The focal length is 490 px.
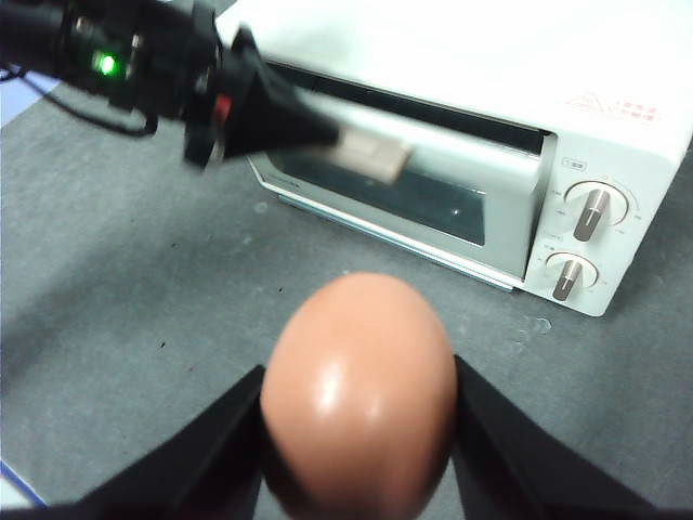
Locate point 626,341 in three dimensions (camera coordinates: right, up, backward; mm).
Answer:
(225, -69, -408)

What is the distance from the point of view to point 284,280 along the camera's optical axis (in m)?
0.495

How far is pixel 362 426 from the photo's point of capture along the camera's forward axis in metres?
0.086

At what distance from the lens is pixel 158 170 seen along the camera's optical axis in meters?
0.620

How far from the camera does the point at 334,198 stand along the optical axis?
19.30 inches

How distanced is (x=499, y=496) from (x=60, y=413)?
18.71 inches

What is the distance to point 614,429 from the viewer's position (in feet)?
1.215

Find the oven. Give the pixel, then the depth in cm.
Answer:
[605,141], 27.1 cm

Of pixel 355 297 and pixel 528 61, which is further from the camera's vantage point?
pixel 528 61

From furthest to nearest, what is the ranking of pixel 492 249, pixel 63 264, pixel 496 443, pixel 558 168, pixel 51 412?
1. pixel 63 264
2. pixel 51 412
3. pixel 492 249
4. pixel 558 168
5. pixel 496 443

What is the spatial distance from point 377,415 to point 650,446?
14.32 inches

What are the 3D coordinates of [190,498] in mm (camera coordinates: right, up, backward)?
(-24, -35, -72)

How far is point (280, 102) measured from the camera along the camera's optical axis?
30.0 centimetres

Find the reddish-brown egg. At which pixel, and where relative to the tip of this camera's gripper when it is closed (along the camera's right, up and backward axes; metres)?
(356,406), offset (-0.001, 0.003, 0.037)

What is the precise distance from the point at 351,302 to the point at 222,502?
0.043 metres

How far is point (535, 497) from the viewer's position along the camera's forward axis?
0.068 m

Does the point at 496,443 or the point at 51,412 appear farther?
the point at 51,412

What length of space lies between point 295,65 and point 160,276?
279 mm

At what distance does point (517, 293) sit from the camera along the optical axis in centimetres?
44.8
